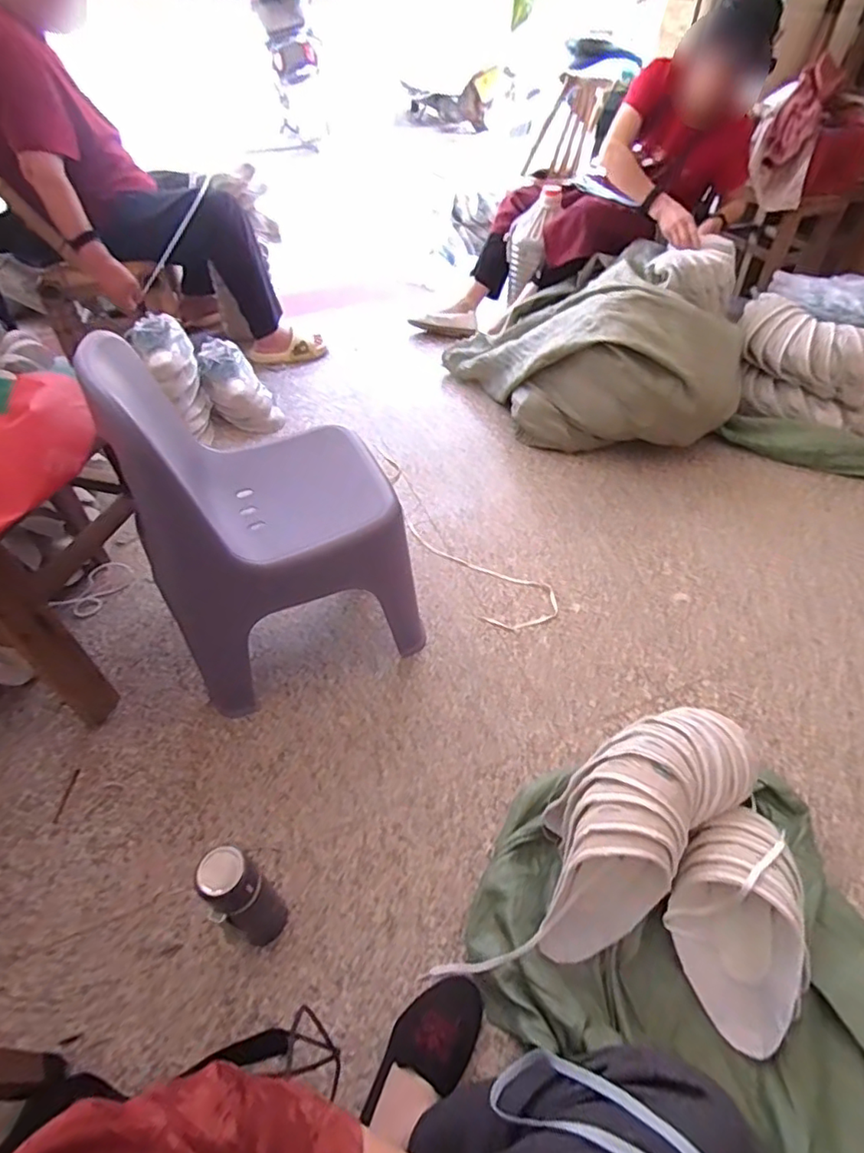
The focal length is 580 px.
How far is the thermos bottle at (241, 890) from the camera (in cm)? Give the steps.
Edge pixels: (205, 854), (275, 940)
Physical size ≈ 14.0 cm
Size in pixels = √((275 - 205)² + (940 - 854)²) = 111 px
Depth = focal length · physical size / size in pixels = 580 · 14.0 / 111 = 73.2 cm
